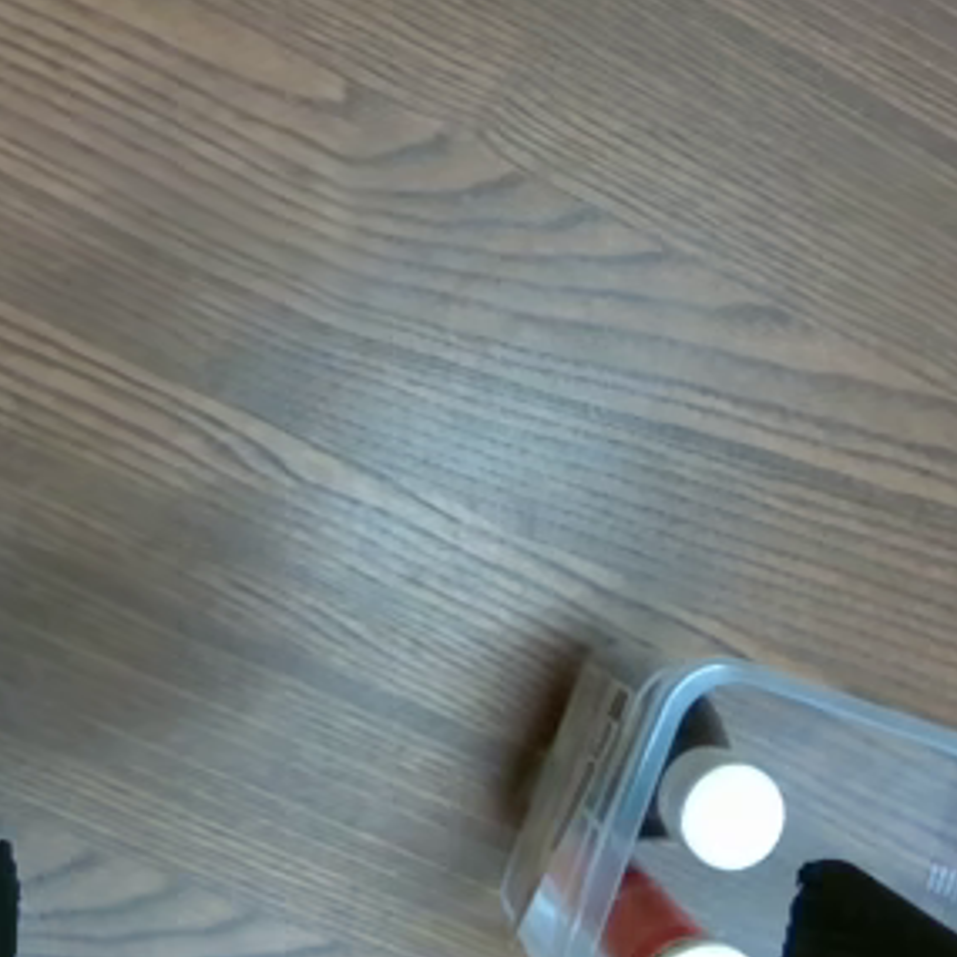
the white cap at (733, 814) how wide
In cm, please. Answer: 2.9 cm.
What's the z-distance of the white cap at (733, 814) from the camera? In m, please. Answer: 0.297 m.
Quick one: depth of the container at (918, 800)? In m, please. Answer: 0.434 m.
